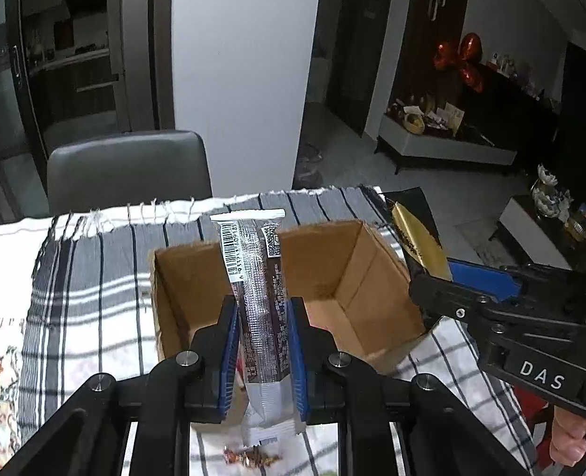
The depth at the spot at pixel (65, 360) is 26.0 centimetres.
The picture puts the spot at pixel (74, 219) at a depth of 43.3 centimetres.
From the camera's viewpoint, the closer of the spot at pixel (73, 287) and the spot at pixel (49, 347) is the spot at pixel (49, 347).
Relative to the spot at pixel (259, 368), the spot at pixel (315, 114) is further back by 277.2 centimetres.
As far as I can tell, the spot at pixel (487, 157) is 241.5 centimetres from the camera.
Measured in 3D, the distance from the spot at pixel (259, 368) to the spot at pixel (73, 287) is 38.5 centimetres.
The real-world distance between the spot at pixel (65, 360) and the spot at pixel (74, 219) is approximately 29.0 centimetres.
